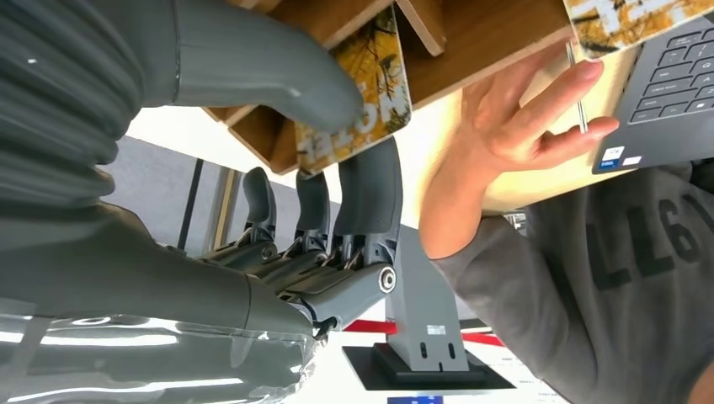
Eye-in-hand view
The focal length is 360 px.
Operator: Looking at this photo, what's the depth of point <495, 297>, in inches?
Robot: 18.7 in.
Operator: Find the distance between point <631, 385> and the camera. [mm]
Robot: 459 mm.
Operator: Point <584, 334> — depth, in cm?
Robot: 48.5 cm.
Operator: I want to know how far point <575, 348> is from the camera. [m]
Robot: 0.476 m.
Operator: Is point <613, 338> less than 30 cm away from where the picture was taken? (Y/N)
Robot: N.
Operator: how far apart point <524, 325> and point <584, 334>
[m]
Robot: 0.091 m.
